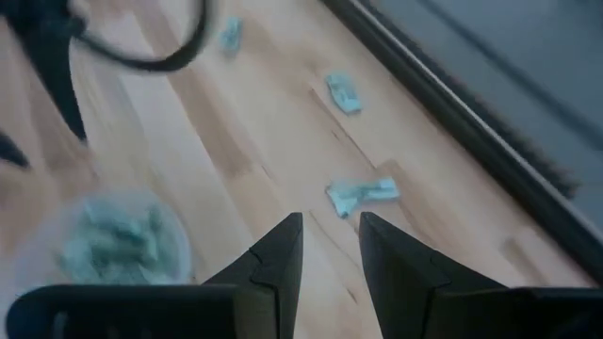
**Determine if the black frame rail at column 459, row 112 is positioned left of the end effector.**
no

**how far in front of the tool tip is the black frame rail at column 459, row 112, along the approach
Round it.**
About 22 centimeters.

